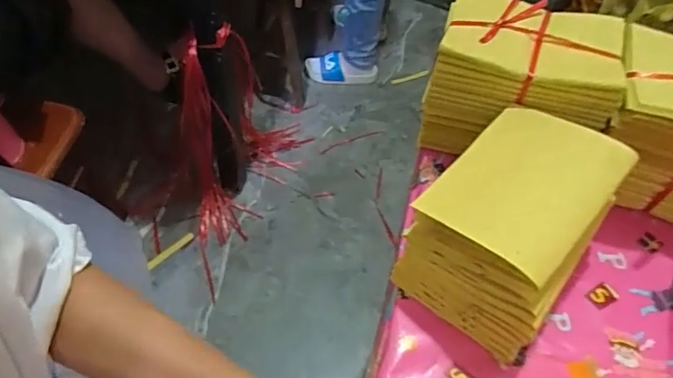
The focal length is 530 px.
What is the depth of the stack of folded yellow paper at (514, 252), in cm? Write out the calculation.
Opposite edges: (567, 120), (448, 323)
Real span ~ 20.6 cm
Span in pixels = sqrt((567 - 448)**2 + (323 - 120)**2) = 235 px
Depth = focal length * real span / span in pixels = 530 * 20.6 / 235 = 46.5 cm
